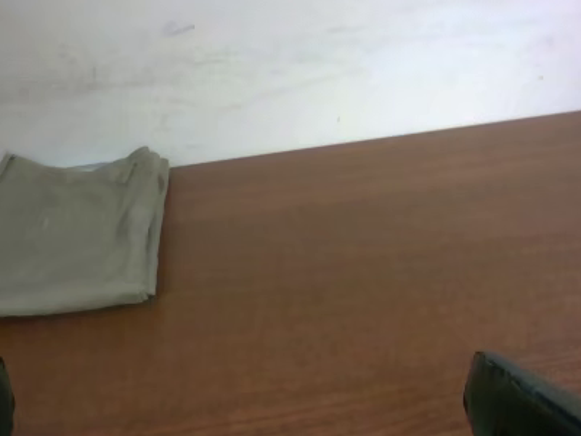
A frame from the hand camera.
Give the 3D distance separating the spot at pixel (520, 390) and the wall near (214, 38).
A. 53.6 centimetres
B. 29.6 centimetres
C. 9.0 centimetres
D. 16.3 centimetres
A.
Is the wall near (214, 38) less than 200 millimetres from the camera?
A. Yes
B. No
B.
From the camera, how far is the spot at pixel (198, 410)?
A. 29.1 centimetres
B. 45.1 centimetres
A.
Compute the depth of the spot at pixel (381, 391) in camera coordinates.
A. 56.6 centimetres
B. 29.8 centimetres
B.
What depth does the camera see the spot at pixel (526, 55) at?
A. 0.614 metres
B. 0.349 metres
A.
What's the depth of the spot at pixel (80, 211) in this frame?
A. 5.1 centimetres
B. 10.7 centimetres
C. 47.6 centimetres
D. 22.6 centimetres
C.
